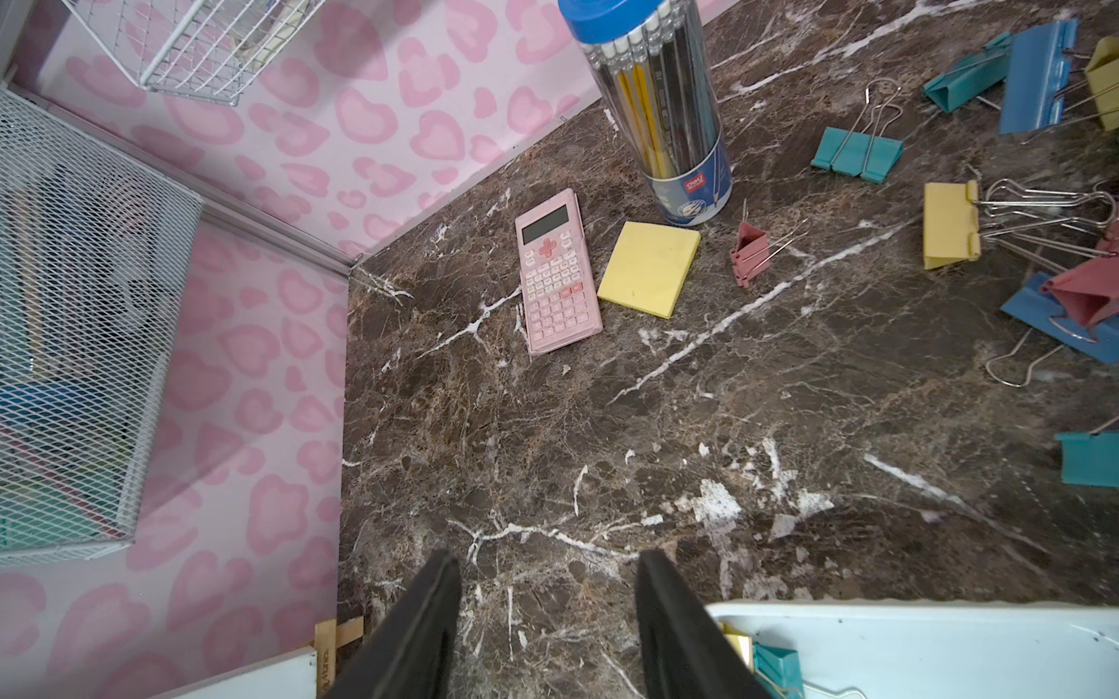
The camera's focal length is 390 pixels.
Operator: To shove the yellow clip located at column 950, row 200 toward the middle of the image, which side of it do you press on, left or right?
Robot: right
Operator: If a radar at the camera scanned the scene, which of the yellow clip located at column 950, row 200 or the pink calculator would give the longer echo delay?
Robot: the pink calculator
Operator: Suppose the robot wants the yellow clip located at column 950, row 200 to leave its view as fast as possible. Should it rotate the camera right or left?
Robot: left
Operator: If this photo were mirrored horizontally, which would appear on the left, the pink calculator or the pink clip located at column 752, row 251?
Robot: the pink clip
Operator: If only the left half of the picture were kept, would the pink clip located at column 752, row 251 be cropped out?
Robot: yes
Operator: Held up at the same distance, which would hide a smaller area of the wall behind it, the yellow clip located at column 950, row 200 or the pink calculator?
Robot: the yellow clip
